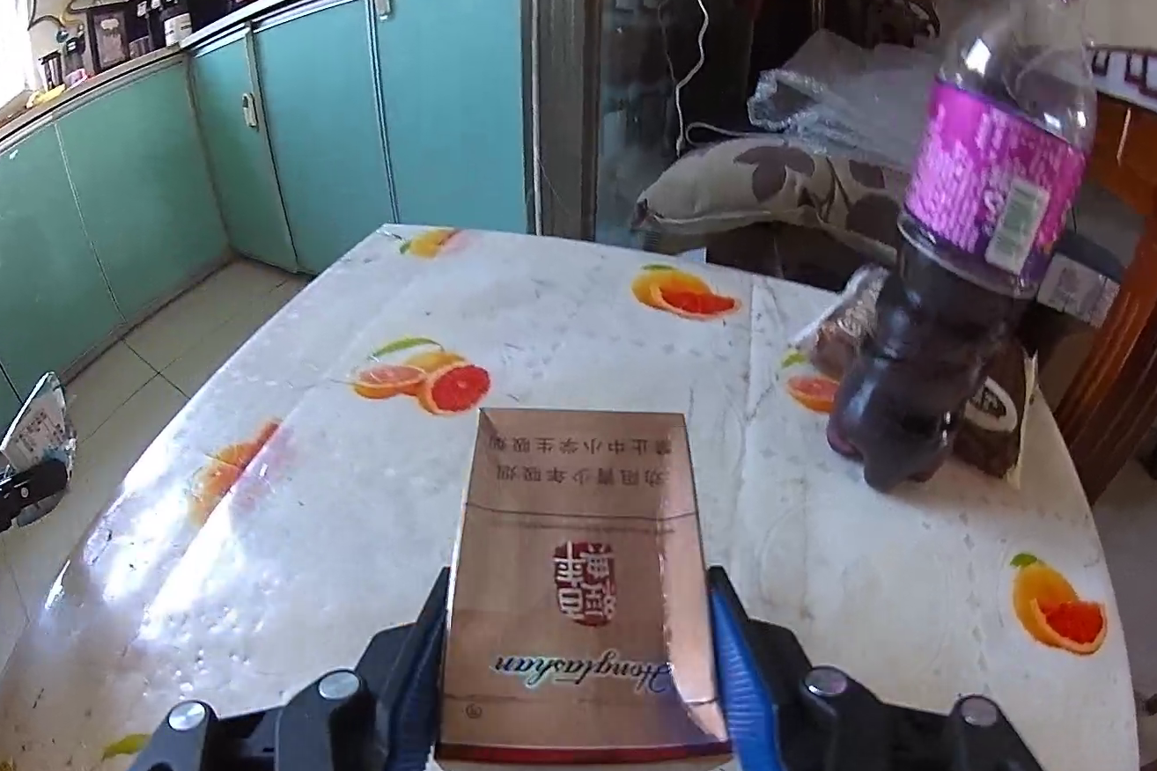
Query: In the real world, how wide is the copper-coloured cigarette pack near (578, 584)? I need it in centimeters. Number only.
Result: 5.3
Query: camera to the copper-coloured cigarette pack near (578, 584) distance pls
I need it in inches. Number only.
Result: 4.3
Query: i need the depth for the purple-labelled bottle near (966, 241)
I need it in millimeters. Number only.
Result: 139
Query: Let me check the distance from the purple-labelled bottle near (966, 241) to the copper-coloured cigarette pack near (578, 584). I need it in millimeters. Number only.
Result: 164
